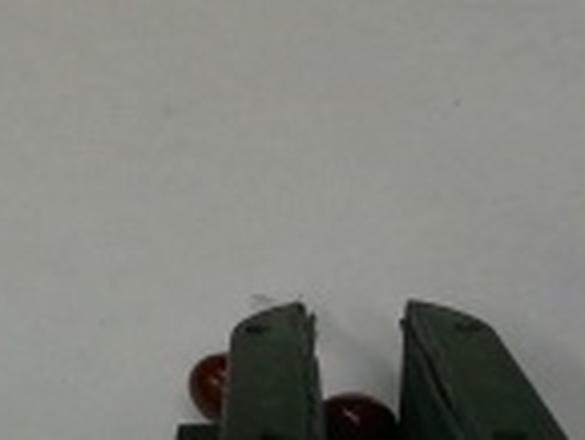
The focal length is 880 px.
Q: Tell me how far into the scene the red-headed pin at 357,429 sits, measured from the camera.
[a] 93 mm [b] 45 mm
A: a
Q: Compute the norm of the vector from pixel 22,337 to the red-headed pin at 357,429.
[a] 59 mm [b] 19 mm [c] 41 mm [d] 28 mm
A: a
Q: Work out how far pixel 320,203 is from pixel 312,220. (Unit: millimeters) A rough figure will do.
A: 3 mm.
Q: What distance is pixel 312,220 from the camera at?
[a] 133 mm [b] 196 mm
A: a
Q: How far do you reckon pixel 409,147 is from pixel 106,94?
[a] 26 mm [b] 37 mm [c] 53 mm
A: c
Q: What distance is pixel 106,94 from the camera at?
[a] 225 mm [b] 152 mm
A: b
